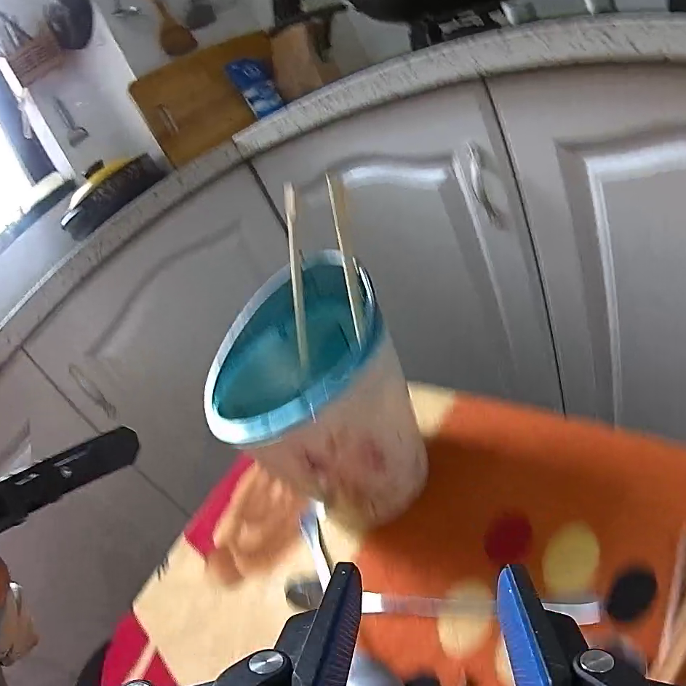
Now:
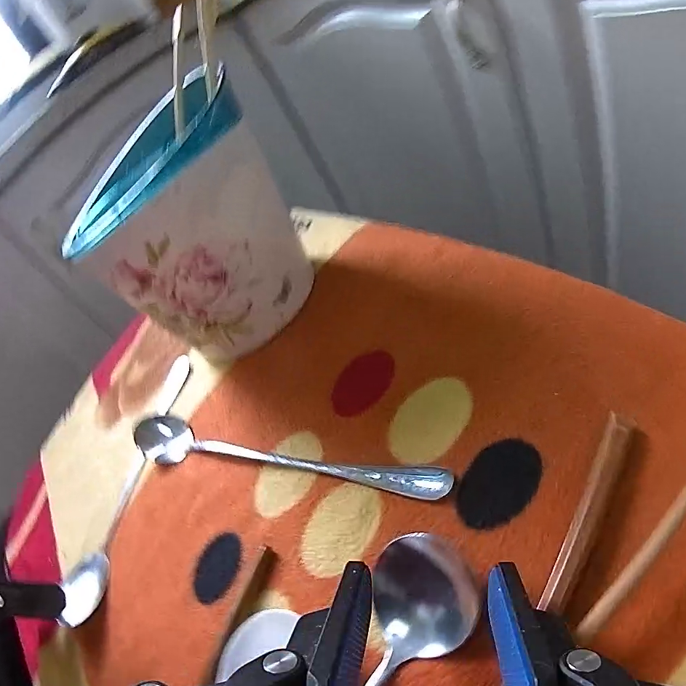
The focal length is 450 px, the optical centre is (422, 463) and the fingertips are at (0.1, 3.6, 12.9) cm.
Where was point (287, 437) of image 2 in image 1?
[454, 586]
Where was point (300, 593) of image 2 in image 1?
out of view
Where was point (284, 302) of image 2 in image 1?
[416, 475]
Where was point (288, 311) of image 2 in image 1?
[418, 482]
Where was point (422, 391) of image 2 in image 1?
[558, 537]
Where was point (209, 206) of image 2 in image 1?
[378, 405]
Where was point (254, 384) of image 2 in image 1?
[403, 544]
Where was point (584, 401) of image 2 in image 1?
[673, 527]
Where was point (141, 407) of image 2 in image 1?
[270, 569]
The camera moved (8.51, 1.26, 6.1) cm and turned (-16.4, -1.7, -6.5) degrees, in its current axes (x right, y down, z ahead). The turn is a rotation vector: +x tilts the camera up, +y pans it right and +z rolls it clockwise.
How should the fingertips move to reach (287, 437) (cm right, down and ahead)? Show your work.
Match in image 1: (454, 586)
Lens distortion: small
Without the rotation = (454, 586) rotated by (16.4, 1.7, 6.5) degrees = (460, 458)
Parallax in x = 460 − 287 = 173 px
Pixels from centre = 460 − 422 = 38 px
Depth = (focal length × move right − pixels from centre × move ahead) / parallax = (450 × 8.51 − 38 × 6.1) / 173 = (3829.5 − 231.8) / 173 = 3597.7 / 173 = 20.8 cm
Right of the camera ≈ -6.4 cm
Down from the camera ≈ -1.2 cm
Offset = (right, down, depth) − fingertips = (-6.4, -1.2, 20.8) − (0.1, 3.6, 12.9) = (-6.5, -4.8, 7.9) cm
Would closing now pinch that exact spot? no
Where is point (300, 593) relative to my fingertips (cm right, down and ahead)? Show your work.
Match in image 1: out of view, so can't triangulate
Depth ≈ 16.5 cm
Right of the camera ≈ -4.7 cm
Down from the camera ≈ 5.1 cm
Offset = (right, down, depth) − fingertips = (-4.7, 5.1, 16.5) − (0.1, 3.6, 12.9) = (-4.8, 1.5, 3.6) cm
Would closing now pinch that exact spot? no
